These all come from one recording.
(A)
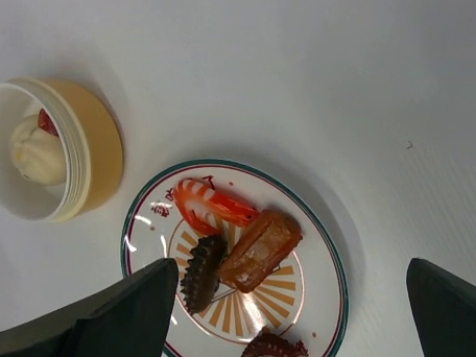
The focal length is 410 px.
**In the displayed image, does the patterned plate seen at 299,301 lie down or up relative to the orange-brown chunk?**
down

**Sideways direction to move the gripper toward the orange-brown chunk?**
left

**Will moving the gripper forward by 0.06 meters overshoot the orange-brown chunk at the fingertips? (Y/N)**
N

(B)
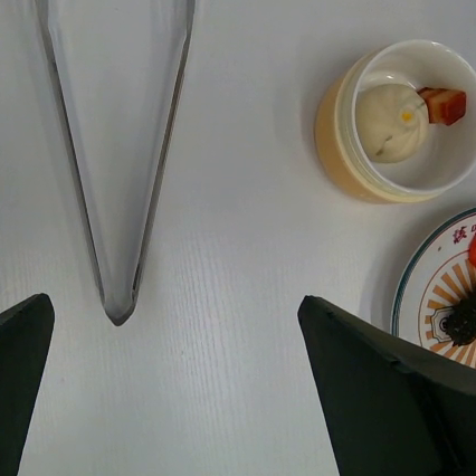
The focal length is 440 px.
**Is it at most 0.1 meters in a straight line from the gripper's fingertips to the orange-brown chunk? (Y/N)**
N

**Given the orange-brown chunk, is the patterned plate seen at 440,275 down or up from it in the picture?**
down

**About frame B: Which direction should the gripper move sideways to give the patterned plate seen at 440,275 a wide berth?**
left

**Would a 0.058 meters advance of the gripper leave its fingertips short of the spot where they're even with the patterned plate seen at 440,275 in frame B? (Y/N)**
Y

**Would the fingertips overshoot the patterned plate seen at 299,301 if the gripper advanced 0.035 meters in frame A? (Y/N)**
N

